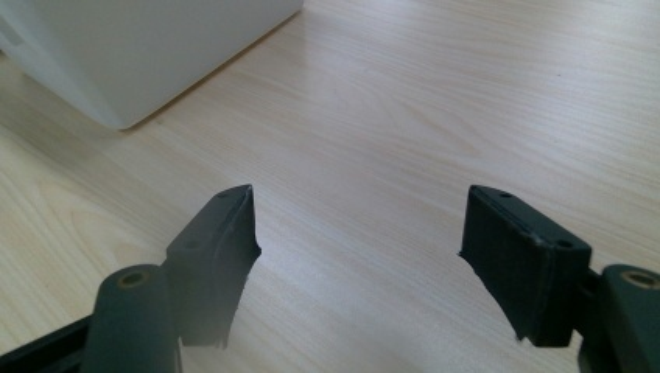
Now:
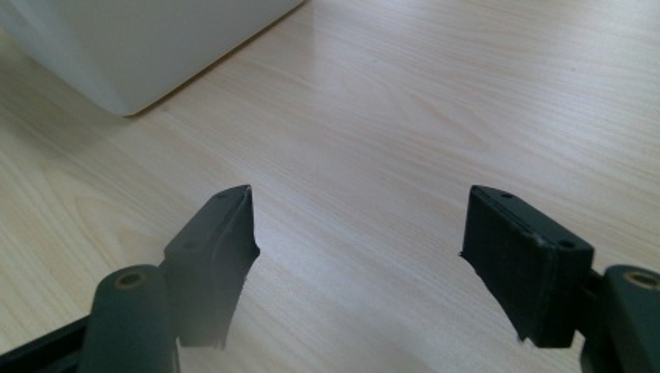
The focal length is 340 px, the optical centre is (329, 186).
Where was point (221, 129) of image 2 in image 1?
[215, 141]
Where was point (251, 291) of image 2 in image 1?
[246, 301]
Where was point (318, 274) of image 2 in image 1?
[312, 282]
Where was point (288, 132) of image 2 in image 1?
[281, 143]
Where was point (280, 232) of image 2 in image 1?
[275, 241]
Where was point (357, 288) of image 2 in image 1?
[351, 295]
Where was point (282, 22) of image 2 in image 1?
[274, 34]
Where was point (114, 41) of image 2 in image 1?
[108, 57]
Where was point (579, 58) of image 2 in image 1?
[565, 63]
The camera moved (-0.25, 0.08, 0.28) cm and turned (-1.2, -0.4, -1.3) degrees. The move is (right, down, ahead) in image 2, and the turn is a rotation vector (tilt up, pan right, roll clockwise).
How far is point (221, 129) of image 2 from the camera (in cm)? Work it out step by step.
Match in image 1: (215, 141)
Lens distortion: small
Without the rotation = (215, 141) rotated by (1.2, 0.4, 1.3) degrees = (218, 131)
Parallax in x = 218 - 221 = -3 px, too small to triangulate
Depth by eye ≈ 23.0 cm
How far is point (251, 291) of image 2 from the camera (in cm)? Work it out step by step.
Match in image 1: (246, 301)
Lens distortion: small
Without the rotation = (246, 301) rotated by (1.2, 0.4, 1.3) degrees = (247, 291)
Parallax in x = 247 - 251 = -4 px, too small to triangulate
Depth by eye ≈ 16.5 cm
